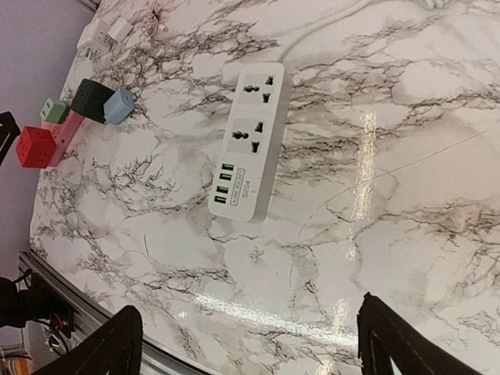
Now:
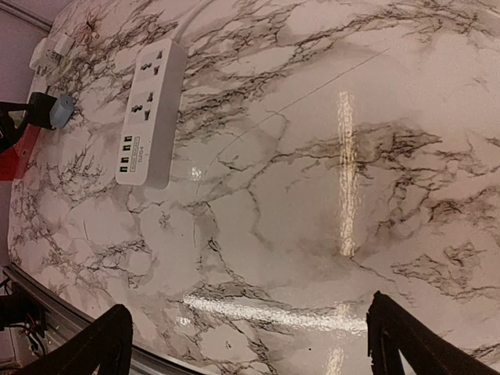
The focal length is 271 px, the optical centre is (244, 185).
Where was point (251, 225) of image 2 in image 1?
[352, 273]
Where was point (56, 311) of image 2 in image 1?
[91, 316]
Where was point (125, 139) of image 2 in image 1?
[223, 166]
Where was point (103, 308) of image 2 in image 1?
[161, 327]
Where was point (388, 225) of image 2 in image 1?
[463, 285]
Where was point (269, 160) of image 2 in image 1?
[377, 217]
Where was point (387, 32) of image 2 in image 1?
[486, 113]
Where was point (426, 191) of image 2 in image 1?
[494, 262]
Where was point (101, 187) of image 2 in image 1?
[172, 204]
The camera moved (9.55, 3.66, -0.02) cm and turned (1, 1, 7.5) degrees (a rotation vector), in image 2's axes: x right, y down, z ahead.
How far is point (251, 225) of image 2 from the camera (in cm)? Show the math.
Same point in image 1: (352, 273)
Lens distortion: too large to triangulate
Depth by eye ≈ 21.8 cm
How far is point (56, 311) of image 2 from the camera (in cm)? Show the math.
Same point in image 1: (91, 316)
Lens distortion: too large to triangulate
Depth by eye ≈ 34.9 cm
